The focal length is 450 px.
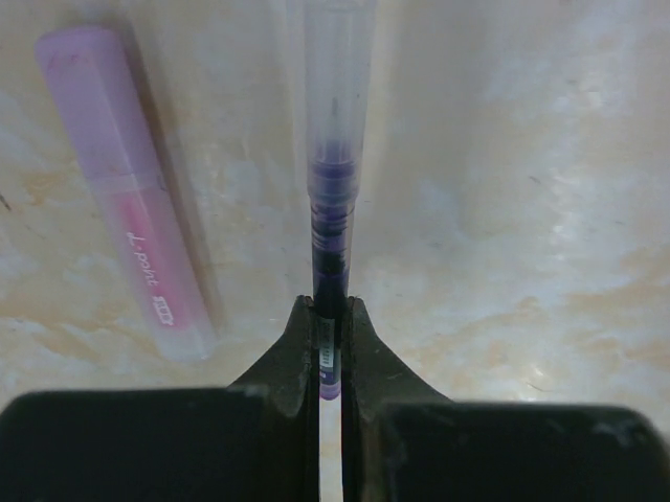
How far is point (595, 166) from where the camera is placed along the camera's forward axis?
140 mm

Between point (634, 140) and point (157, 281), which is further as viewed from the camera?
point (157, 281)

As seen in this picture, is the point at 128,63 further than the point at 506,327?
No

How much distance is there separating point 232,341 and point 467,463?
16.3 cm

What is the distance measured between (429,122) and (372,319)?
0.249 ft

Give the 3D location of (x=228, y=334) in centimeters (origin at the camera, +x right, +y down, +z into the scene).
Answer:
(-4.3, 3.4, 18.3)

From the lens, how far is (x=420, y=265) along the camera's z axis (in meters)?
0.161

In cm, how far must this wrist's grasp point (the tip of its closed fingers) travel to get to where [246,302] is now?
4.3

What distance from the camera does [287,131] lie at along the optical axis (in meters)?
0.143

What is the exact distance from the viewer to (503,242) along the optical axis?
154 mm

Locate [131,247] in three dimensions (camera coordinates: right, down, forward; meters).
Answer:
(-0.068, -0.001, 0.149)

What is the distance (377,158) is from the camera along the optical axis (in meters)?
0.145

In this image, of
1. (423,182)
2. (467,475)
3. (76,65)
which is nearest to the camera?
(467,475)

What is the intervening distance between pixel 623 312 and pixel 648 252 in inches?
0.96

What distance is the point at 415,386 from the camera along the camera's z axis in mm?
80

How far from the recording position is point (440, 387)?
0.613ft

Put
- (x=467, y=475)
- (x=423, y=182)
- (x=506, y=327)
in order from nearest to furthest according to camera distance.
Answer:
(x=467, y=475) < (x=423, y=182) < (x=506, y=327)

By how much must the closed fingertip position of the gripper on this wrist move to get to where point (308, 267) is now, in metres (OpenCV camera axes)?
(-0.009, -0.013, 0.016)

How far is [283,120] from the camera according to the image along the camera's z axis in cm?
14.2

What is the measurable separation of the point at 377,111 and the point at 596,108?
6.4 cm

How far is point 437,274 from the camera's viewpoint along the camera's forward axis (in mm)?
162

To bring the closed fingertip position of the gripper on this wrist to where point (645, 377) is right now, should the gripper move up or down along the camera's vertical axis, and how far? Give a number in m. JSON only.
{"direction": "down", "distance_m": 0.030}

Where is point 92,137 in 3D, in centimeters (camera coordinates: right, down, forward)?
(-7.1, -3.3, 13.2)

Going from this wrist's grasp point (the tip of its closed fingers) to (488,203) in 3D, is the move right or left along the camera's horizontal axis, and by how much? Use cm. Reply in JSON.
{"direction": "right", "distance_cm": 5.1}

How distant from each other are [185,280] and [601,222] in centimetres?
14.3

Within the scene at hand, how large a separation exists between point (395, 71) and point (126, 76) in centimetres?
7.8
